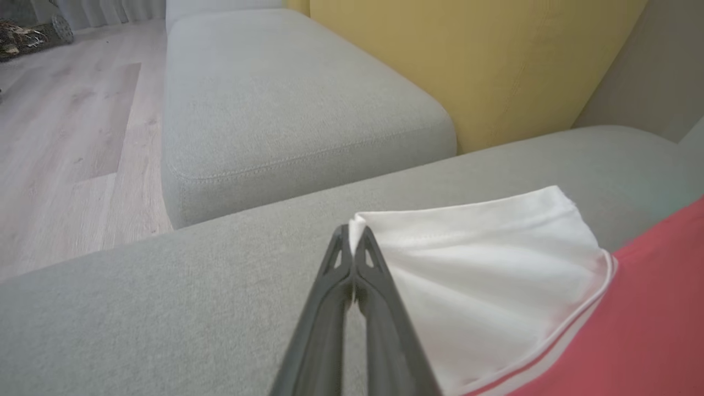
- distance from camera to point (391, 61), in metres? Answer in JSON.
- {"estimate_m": 0.758}
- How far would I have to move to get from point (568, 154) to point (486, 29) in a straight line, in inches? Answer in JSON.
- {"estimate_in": 10.8}
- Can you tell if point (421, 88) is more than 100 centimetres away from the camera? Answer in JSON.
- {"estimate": false}
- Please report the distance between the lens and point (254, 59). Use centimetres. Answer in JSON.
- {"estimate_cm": 62.8}
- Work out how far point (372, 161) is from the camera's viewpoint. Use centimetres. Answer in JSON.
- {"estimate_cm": 48.0}
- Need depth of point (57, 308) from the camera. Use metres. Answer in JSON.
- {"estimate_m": 0.213}
